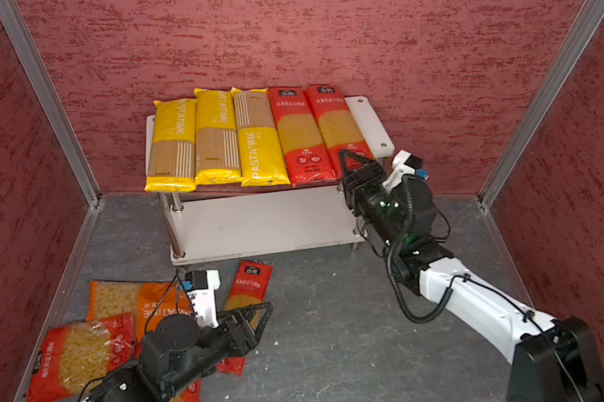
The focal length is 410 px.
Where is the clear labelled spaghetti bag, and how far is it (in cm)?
(307, 156), 78.3 cm
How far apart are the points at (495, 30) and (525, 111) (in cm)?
25.5
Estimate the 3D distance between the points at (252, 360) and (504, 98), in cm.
87.8
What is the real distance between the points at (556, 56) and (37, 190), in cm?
124.1
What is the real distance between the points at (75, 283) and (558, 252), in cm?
118.7
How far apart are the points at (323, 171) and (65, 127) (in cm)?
71.1
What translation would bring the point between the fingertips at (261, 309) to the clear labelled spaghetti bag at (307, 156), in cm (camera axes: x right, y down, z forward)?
8.5, -27.9, 7.2
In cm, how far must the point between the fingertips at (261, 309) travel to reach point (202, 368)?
15.3
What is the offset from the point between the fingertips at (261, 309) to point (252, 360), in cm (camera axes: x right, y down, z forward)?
-2.5, 14.9, 20.1
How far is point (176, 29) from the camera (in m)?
0.881
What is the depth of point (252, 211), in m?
1.125
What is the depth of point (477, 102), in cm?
102.6
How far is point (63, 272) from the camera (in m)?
1.119
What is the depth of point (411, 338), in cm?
94.9
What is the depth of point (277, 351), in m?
0.929
